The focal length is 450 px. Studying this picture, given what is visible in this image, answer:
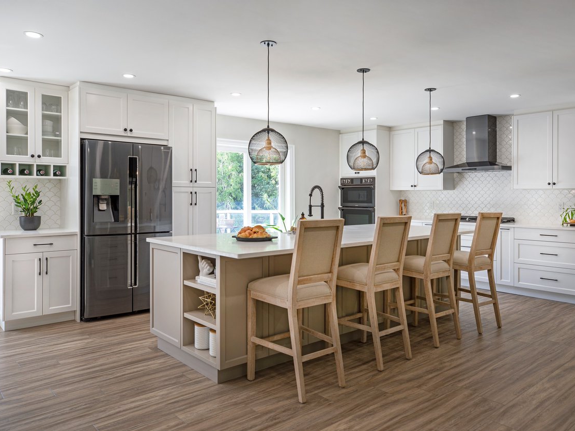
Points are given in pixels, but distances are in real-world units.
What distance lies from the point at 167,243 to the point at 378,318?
1947 millimetres

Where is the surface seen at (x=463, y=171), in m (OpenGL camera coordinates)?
(2.48, 0.63, -6.31)

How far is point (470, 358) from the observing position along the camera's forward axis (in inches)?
131

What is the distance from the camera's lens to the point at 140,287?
15.4 feet

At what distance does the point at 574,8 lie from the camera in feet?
8.92

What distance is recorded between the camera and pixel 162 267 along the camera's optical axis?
3.39 metres

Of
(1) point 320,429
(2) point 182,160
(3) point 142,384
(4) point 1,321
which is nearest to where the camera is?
(1) point 320,429

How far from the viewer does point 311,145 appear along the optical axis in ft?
23.8

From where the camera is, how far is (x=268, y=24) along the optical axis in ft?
9.77

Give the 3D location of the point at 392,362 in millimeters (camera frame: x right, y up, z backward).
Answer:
(765, -1064, -3251)

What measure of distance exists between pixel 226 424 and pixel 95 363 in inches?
54.6

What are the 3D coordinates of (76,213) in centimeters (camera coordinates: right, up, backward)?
(-211, 2, -447)

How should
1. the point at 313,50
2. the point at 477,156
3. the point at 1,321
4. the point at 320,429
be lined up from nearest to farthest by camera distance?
1. the point at 320,429
2. the point at 313,50
3. the point at 1,321
4. the point at 477,156

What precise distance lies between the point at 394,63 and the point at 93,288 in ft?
11.6

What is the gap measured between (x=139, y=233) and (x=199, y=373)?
81.6 inches

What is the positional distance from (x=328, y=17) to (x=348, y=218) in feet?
15.8

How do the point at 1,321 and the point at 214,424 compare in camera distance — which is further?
the point at 1,321

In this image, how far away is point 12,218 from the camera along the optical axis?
4.60 metres

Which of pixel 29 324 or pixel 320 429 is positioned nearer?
pixel 320 429

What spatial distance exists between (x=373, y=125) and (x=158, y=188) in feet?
12.1

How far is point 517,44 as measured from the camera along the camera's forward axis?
3.34 m

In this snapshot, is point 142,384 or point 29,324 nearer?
point 142,384

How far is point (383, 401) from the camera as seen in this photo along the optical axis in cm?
261
